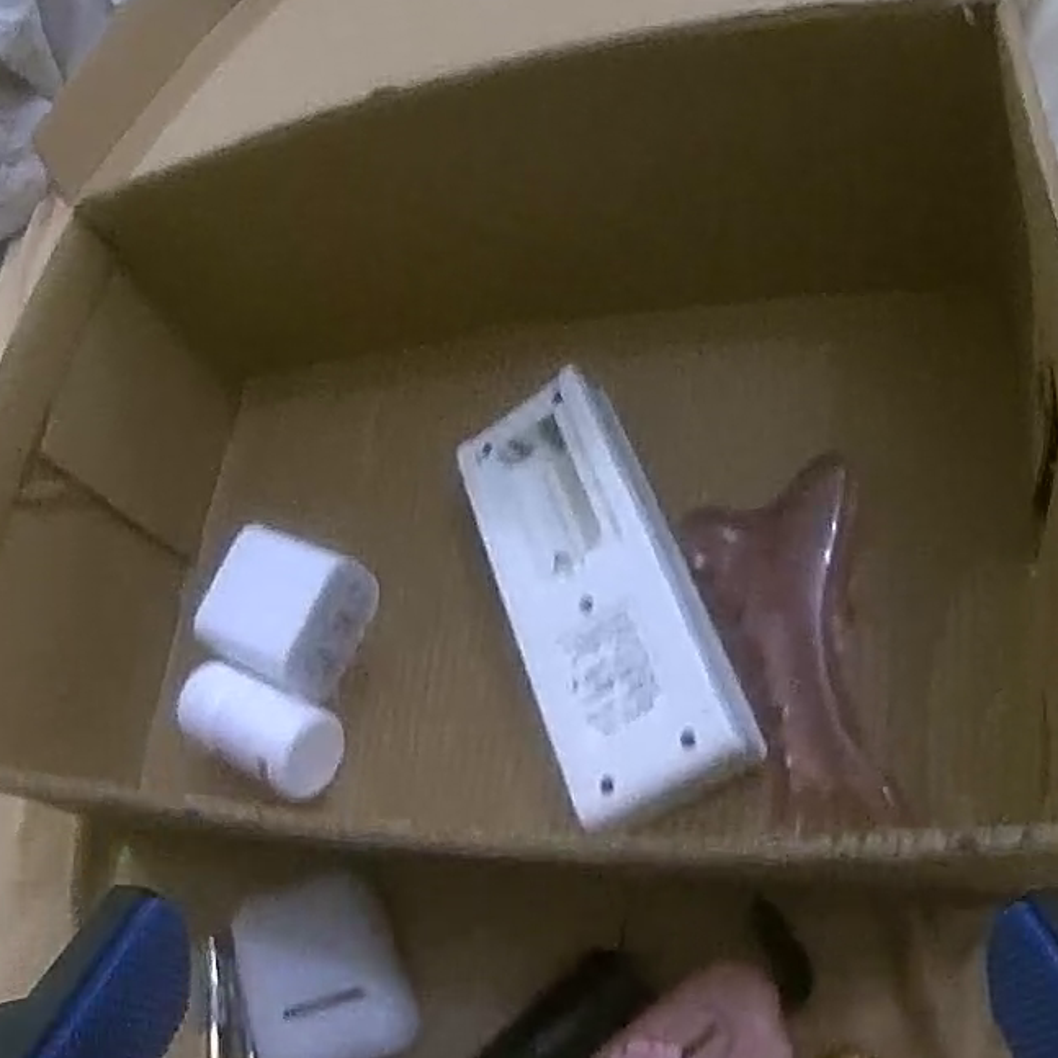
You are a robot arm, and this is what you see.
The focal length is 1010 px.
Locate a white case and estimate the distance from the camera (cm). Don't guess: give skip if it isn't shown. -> (322, 978), 23.6 cm
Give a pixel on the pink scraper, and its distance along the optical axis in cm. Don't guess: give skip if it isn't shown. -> (793, 599), 24.9 cm
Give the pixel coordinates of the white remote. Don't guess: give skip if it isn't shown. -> (605, 615)
